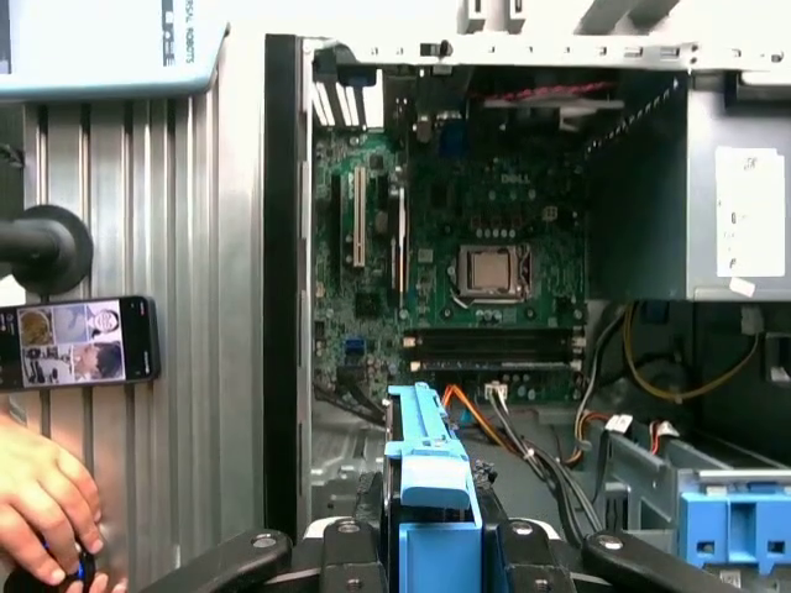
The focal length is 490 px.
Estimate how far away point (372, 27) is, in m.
0.454
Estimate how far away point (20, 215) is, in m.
0.447
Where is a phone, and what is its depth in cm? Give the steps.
Pixel: (103, 340)
Edges: (74, 301), (81, 385)
Apparent span = sqrt((81 - 74)^2 + (385 - 301)^2) = 84 px
Physical span: about 7.6 cm
Distance = focal length * physical span / apparent span = 490 * 7.6 / 84 = 44.3 cm
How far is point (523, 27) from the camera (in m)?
0.448
